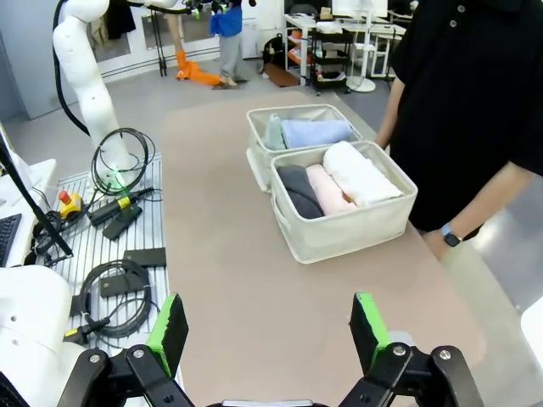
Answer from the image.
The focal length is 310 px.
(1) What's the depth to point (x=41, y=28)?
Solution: 97.4 inches
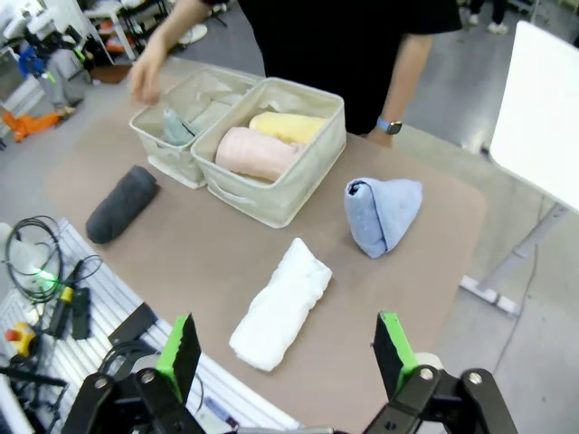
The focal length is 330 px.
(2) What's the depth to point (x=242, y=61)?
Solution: 100.7 inches
